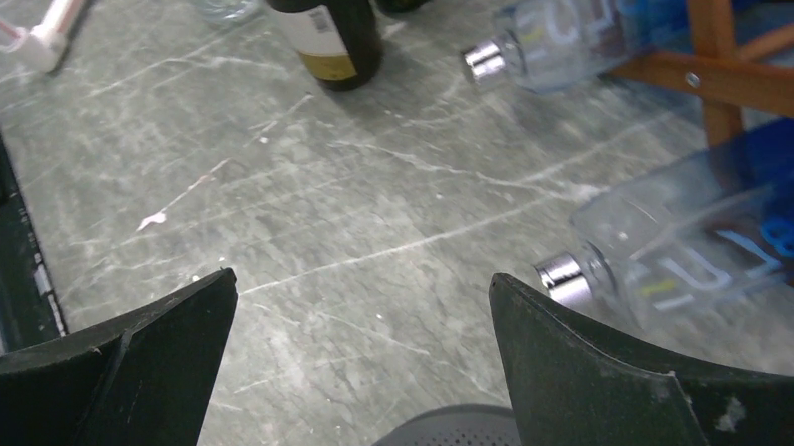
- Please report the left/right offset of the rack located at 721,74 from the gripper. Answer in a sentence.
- The side-to-side move that centers the gripper on the rack located at 721,74 is 187 millimetres right.
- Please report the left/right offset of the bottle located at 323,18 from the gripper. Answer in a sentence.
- The side-to-side move that centers the gripper on the bottle located at 323,18 is 34 millimetres left.
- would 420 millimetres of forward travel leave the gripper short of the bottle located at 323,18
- No
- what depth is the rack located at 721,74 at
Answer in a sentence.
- From the lens, the rack located at 721,74 is about 227 millimetres away.
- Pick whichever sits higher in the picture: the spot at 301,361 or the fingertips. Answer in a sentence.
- In the picture, the fingertips appear higher than the spot at 301,361.
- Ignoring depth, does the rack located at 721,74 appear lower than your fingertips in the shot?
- No.
